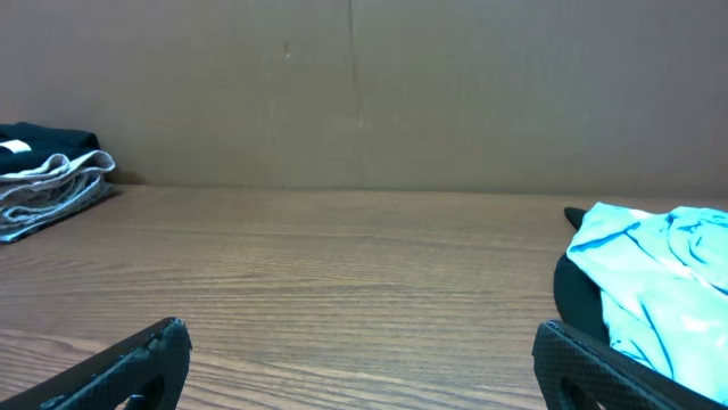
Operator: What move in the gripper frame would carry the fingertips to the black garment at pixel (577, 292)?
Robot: right: 8.4 inches, down: 6.3 inches and forward: 8.9 inches
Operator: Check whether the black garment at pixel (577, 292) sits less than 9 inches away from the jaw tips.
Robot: no
